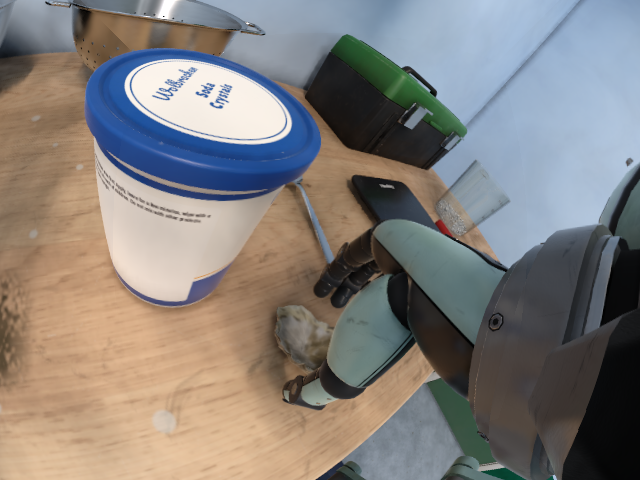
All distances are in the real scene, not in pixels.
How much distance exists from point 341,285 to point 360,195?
18.5 centimetres

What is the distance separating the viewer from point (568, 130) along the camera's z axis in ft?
2.368

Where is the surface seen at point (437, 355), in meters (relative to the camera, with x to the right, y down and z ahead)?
(0.032, 0.031, 0.062)

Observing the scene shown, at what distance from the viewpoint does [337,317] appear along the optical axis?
0.227 metres

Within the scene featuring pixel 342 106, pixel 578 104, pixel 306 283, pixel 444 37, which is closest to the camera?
pixel 306 283

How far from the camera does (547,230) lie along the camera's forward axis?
0.871 m

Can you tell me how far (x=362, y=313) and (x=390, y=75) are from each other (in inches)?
16.76

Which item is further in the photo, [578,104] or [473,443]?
[473,443]

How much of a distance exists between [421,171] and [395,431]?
4.141 feet

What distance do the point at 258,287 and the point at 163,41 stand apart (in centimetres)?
24.4

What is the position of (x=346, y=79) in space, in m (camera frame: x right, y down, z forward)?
(0.051, -0.306, 0.438)

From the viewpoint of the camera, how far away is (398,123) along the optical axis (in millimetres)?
454

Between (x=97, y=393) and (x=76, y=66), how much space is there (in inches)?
17.30

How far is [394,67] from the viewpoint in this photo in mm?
367

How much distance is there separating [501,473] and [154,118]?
2.157 m

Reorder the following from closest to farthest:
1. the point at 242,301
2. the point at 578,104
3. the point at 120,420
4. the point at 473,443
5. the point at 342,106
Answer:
the point at 120,420 → the point at 242,301 → the point at 342,106 → the point at 578,104 → the point at 473,443

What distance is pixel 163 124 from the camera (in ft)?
0.223

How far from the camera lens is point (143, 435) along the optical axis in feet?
0.313

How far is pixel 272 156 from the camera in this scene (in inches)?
3.51

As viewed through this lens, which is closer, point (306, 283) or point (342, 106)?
point (306, 283)

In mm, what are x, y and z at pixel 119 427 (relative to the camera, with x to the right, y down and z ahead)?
(-112, 105, 90)

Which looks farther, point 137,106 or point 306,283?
point 306,283

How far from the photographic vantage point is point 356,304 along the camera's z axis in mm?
93
